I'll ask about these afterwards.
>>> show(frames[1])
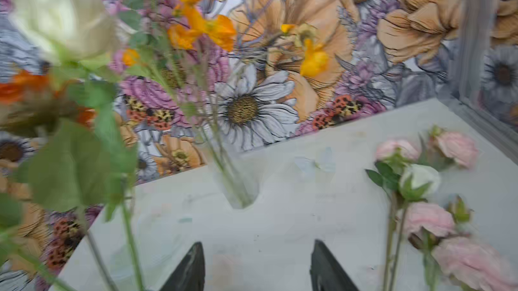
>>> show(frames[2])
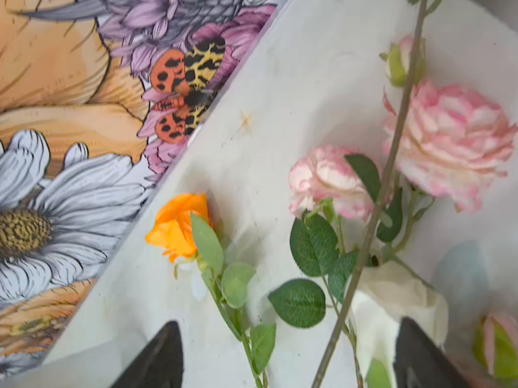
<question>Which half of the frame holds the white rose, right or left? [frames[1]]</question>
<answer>Left</answer>
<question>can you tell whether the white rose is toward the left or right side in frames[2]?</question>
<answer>Right</answer>
